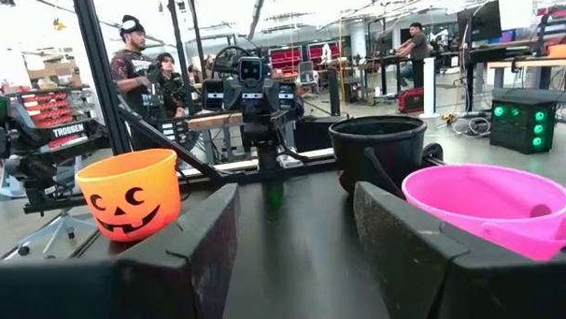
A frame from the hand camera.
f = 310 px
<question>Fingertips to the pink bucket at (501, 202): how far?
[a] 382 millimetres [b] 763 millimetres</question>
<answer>[a]</answer>
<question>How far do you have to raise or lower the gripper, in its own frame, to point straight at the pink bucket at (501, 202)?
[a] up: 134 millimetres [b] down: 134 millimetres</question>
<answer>[b]</answer>
